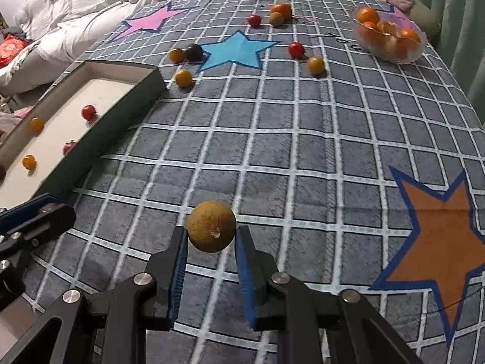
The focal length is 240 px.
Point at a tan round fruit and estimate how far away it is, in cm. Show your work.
Location: (212, 223)
Opposite edges: (197, 248), (226, 204)
Span in the image = √((226 − 197)² + (248 − 204)²) = 53 px
True span ≈ 2.6 cm
Depth = focal length × true span / span in the image = 240 × 2.6 / 53 = 11.8 cm
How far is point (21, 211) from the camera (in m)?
0.133
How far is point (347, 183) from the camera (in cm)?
16.1
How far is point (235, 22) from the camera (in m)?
0.361
